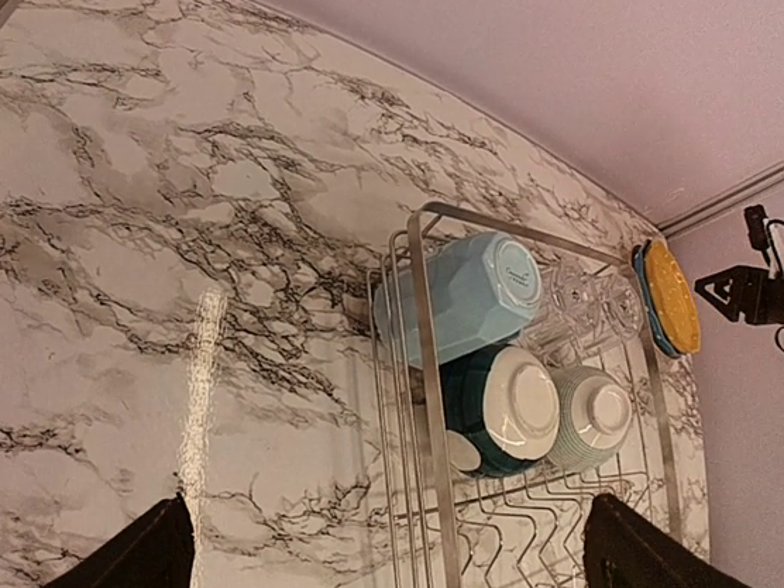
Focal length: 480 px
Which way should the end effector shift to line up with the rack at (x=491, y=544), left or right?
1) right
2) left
1
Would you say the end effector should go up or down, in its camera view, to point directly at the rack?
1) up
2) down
2
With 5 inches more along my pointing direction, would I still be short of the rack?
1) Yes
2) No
1
